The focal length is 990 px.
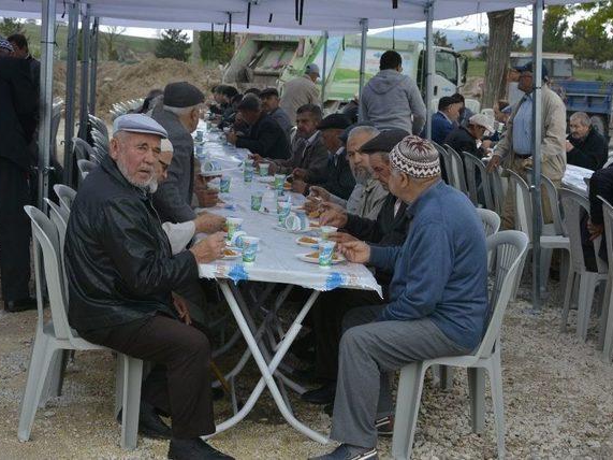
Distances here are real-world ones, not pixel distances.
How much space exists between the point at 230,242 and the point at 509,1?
419 cm

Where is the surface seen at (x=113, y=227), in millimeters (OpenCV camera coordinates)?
(-742, -10, 3788)

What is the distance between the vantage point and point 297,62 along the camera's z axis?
71.7 feet

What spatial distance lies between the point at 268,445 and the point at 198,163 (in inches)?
114

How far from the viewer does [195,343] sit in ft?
12.9

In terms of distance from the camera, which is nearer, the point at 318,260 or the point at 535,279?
the point at 318,260

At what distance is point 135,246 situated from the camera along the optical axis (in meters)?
3.79

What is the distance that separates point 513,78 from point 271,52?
52.5 feet

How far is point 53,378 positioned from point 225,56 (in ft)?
115

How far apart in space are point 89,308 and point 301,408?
4.29 ft

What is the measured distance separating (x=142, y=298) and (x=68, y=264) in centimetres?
32

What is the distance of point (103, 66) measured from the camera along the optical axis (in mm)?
36310

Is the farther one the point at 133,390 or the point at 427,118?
the point at 427,118

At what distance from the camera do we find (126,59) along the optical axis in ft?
161

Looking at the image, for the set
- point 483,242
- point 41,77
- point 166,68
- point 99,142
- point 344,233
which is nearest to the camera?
point 483,242

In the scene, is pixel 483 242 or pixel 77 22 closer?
pixel 483 242

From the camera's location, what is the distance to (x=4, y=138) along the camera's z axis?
6.49 meters

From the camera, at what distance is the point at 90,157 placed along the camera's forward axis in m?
7.82

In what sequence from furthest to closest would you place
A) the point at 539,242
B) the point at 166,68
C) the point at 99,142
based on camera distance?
the point at 166,68 > the point at 99,142 > the point at 539,242

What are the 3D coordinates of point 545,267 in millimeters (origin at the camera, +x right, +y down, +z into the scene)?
(1859, 288, 7645)

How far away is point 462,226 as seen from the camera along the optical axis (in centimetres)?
390

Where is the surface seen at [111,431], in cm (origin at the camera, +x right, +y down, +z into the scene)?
(-85, 88, 432)

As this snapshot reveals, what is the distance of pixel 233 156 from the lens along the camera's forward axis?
30.9 ft
